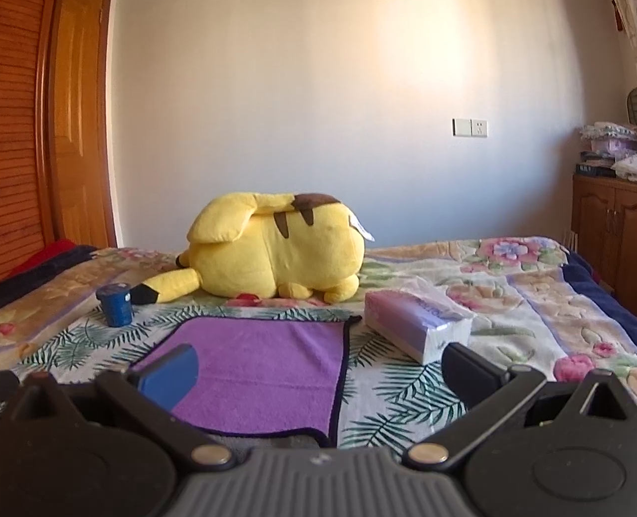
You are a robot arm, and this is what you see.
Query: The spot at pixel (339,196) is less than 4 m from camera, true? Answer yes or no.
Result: Yes
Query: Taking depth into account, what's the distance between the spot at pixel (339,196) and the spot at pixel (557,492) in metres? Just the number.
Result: 1.74
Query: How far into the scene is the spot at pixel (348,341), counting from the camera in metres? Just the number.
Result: 0.53
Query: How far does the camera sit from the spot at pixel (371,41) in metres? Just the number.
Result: 1.53
